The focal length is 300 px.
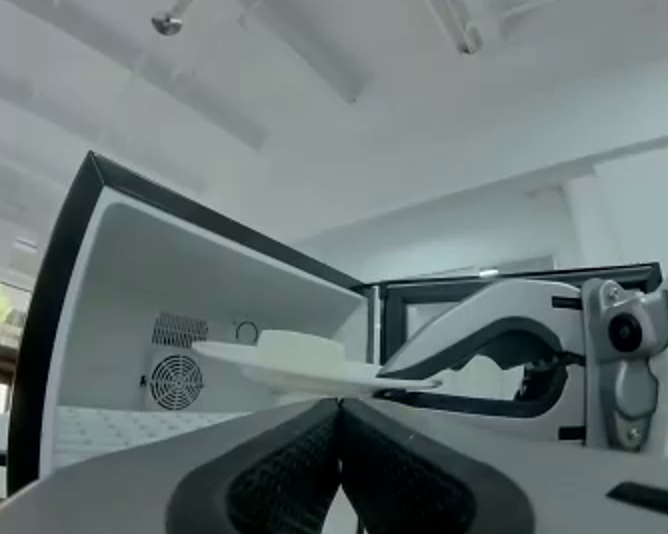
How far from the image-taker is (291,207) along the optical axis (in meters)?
3.734

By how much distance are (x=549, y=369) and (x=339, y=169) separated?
3418 millimetres

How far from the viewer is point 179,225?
0.853ft

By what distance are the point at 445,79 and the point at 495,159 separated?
105.7 centimetres

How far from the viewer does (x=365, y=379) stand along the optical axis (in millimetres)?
139

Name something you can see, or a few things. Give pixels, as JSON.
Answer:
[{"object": "plate", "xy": [241, 359]}]

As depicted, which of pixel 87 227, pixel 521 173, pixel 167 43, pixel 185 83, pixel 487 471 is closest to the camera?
pixel 487 471

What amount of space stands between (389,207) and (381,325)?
2571mm

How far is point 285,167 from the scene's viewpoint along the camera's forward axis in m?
3.822

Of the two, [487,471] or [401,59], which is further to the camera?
[401,59]

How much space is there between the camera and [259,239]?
33.5 cm

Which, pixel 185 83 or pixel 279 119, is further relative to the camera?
pixel 279 119

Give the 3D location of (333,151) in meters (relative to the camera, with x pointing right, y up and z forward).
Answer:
(-0.014, 1.368, 3.403)

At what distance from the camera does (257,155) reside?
4.130 meters

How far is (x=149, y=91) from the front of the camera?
2931mm

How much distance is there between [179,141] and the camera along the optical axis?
370.7cm

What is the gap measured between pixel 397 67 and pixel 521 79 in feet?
4.235

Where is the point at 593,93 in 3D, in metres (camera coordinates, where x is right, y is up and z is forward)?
(2.022, 1.348, 1.704)
